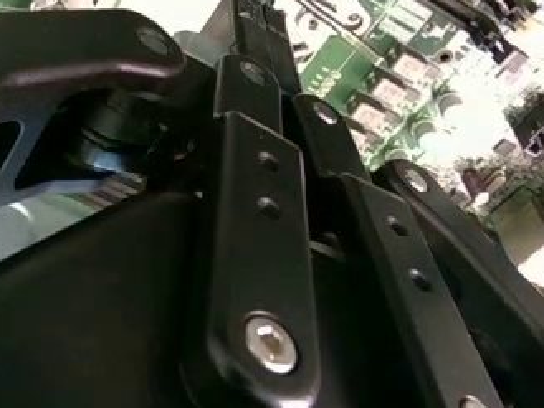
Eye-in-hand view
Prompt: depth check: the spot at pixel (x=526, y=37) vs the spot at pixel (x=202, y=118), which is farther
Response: The spot at pixel (x=526, y=37), by depth.

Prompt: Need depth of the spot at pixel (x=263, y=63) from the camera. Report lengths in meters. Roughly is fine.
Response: It's 0.14 m away.

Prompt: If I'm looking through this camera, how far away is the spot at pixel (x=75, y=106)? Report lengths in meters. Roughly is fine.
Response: The camera is 0.11 m from the spot at pixel (x=75, y=106).

